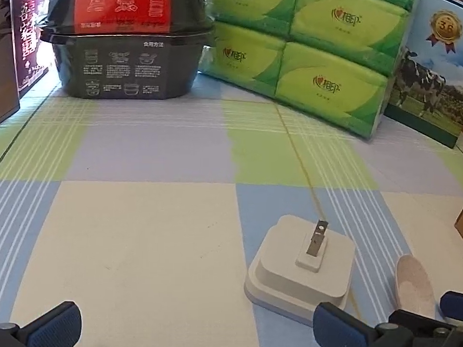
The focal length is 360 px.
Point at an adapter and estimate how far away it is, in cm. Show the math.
Location: (302, 269)
Edge pixels: (285, 315), (323, 220)
Apparent span = √((323 − 285)² + (315 − 220)²) = 102 px
True span ≈ 6.1 cm
Distance = focal length × true span ÷ apparent span = 360 × 6.1 ÷ 102 = 21.5 cm
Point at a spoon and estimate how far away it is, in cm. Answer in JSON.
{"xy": [413, 284], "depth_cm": 21.8}
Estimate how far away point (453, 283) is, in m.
0.236
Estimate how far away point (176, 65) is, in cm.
38.0
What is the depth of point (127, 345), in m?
0.185
